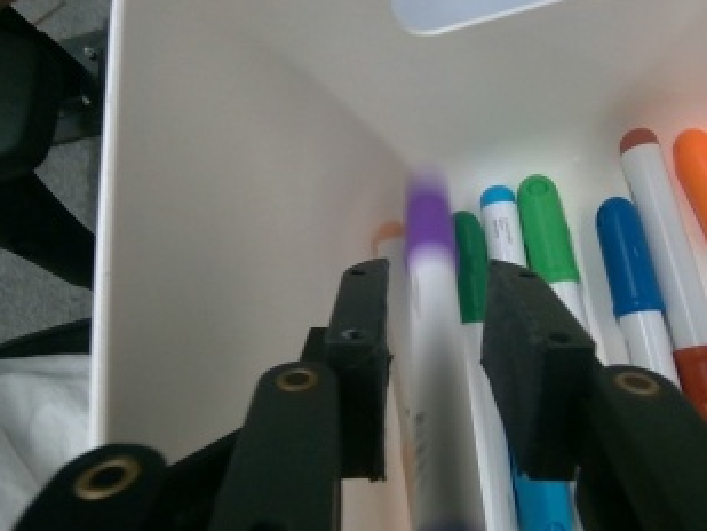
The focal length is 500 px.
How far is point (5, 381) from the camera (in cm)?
34.0
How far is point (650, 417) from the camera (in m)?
0.06
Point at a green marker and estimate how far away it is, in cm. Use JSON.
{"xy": [538, 200], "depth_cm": 19.5}
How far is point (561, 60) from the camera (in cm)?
16.4
